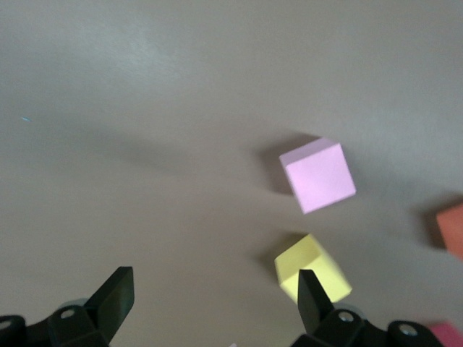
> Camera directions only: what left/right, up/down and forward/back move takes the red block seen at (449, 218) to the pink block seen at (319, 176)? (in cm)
Left 18.5 cm / up 5.4 cm / back 5.6 cm.
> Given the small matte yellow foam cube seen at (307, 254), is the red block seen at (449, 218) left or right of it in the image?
Right.
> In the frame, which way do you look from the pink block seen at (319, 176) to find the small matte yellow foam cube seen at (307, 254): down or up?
Down.
